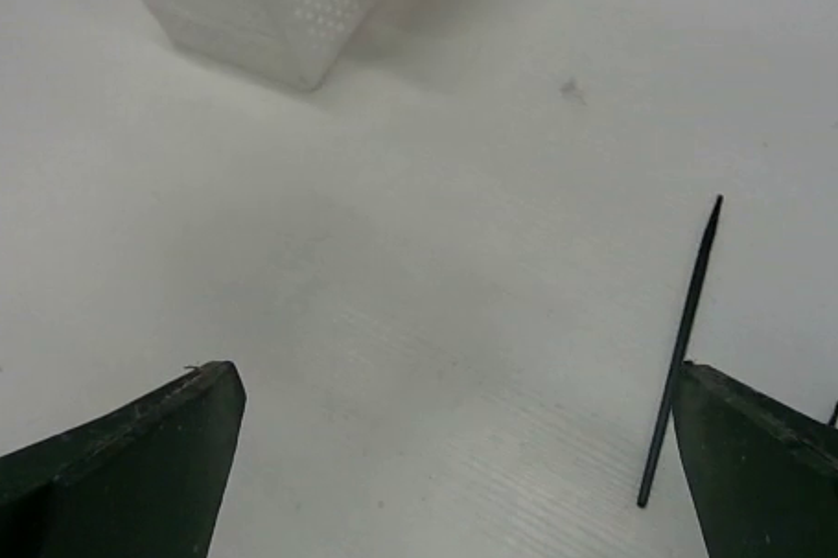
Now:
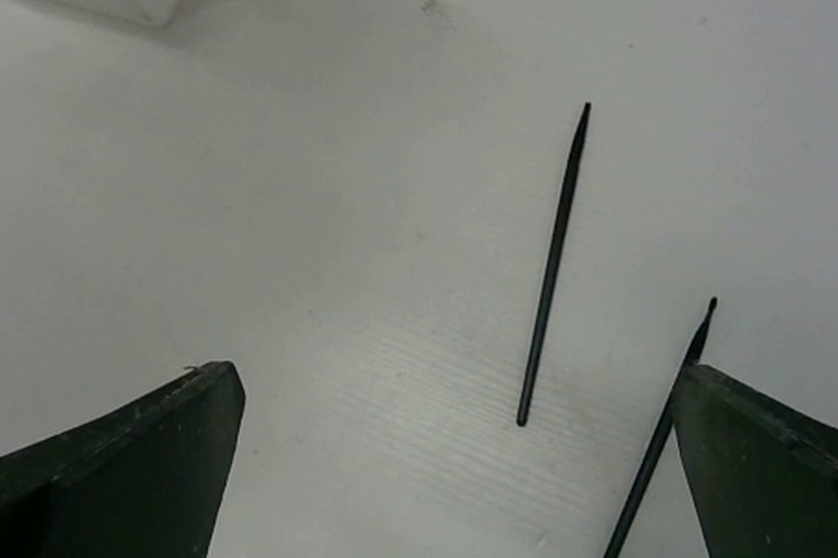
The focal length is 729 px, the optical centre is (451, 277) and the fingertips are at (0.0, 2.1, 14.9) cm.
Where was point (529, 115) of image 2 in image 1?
[662, 202]
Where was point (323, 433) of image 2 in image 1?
[445, 494]
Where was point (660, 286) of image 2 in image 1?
[786, 383]
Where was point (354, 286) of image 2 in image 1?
[481, 352]
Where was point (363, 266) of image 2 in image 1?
[491, 333]
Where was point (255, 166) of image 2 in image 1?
[390, 227]
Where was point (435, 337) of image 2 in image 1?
[560, 411]
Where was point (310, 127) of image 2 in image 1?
[446, 195]
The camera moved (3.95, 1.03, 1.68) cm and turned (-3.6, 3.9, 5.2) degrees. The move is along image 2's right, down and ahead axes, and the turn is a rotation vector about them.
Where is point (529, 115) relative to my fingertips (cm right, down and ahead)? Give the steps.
Same point in image 1: (662, 202)
Lens distortion: small
With the camera's turn undone = (662, 202) rotated by (3.6, -3.9, -5.2) degrees = (601, 141)
Disparity in x = 601 - 529 = 72 px
Pixels from centre = 601 - 451 = 150 px
Depth = (focal length * move right - pixels from centre * move ahead) / disparity = (729 * 3.95 - 150 * 1.68) / 72 = (2879.55 - 252) / 72 = 2627.55 / 72 = 36.5 cm
Right of the camera = (x - centre x) * depth / focal length = (529 - 451) * 36.5 / 729 = 3.9 cm
Down from the camera = (y - centre y) * depth / focal length = (115 - 277) * 36.5 / 729 = -8.1 cm
From the fingertips = (right, down, depth) - fingertips = (3.9, -8.1, 36.5) - (0.0, 2.1, 14.9) = (3.9, -10.2, 21.6) cm
Is that point where the fingertips would close? no
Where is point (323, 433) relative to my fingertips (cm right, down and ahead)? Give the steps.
Same point in image 1: (445, 494)
Lens distortion: small
With the camera's turn undone = (445, 494) rotated by (3.6, -3.9, -5.2) degrees = (413, 447)
Disparity in x = 413 - 323 = 90 px
Pixels from centre = 413 - 451 = -38 px
Depth = (focal length * move right - pixels from centre * move ahead) / disparity = (729 * 3.95 - (-38) * 1.68) / 90 = (2879.55 - (-63.84)) / 90 = 2943.39 / 90 = 32.7 cm
Right of the camera = (x - centre x) * depth / focal length = (323 - 451) * 32.7 / 729 = -5.7 cm
Down from the camera = (y - centre y) * depth / focal length = (433 - 277) * 32.7 / 729 = 7.0 cm
From the fingertips = (right, down, depth) - fingertips = (-5.7, 7.0, 32.7) - (0.0, 2.1, 14.9) = (-5.7, 4.9, 17.8) cm
Is that point where the fingertips would close? no
